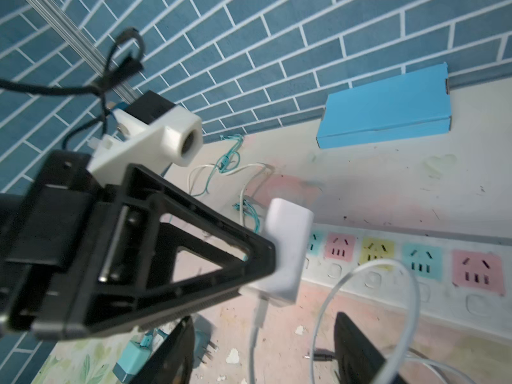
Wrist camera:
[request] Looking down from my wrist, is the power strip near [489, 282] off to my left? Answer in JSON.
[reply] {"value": false}
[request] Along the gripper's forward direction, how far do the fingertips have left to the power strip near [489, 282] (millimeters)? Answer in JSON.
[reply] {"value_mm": 82}
